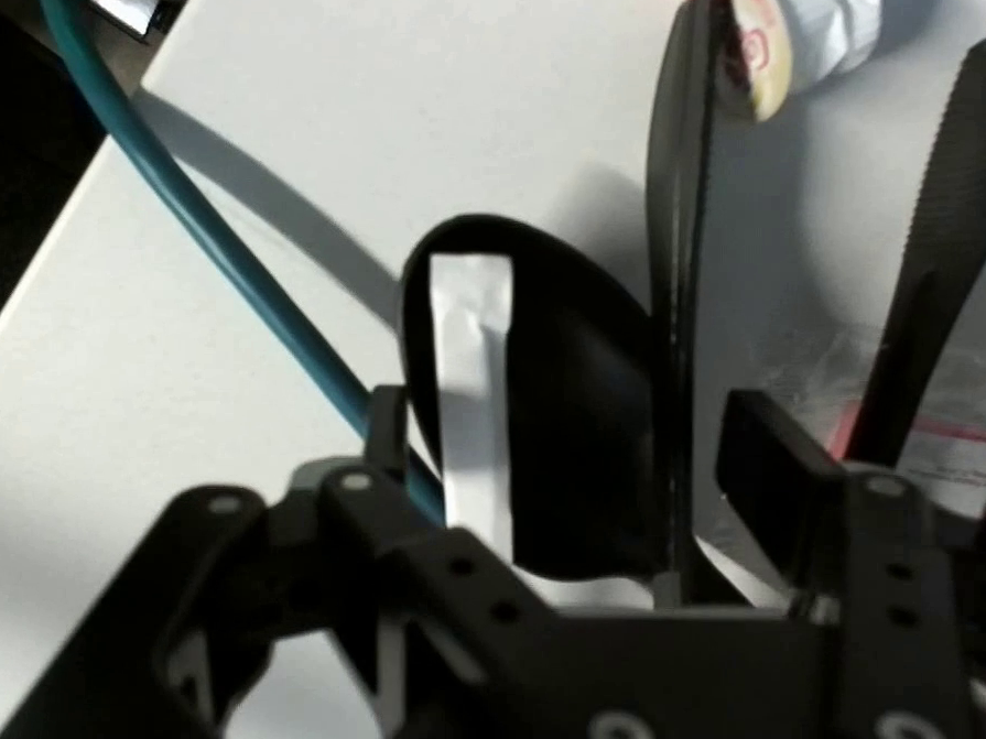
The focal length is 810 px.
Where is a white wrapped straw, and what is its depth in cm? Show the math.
Pixel: (474, 388)
Opposite edges: (439, 409), (507, 409)
Span in pixels = 507 - 439 = 68 px
Real span ≈ 1.3 cm
Depth = focal length · real span / span in pixels = 810 · 1.3 / 68 = 15.5 cm
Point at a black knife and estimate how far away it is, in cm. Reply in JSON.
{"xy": [674, 278], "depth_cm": 17.0}
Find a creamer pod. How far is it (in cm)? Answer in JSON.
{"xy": [789, 29], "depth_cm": 15.9}
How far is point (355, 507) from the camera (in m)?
0.115
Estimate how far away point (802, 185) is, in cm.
19.3
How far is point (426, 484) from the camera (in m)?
0.180
